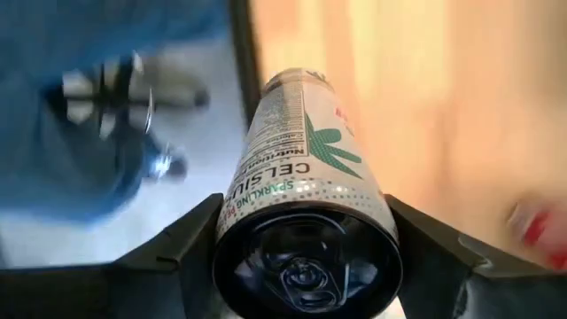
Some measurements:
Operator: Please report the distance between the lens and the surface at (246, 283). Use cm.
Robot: That's 7.8cm.
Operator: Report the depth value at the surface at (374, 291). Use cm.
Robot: I'd estimate 7.9cm.
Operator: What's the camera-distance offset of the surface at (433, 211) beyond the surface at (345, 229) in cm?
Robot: That's about 23.8cm.
